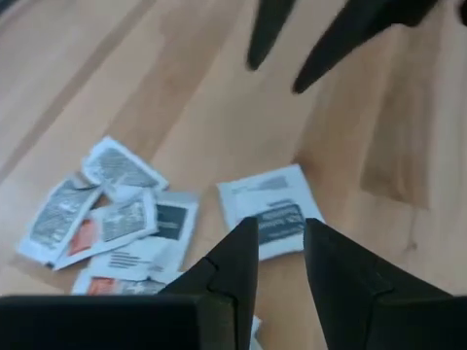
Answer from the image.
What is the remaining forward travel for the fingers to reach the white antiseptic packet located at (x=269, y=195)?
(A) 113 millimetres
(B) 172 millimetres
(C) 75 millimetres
C

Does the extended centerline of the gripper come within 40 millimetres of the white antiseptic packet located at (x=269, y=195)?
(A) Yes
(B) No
A

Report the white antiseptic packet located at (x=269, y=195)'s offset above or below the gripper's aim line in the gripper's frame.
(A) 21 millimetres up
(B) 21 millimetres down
B

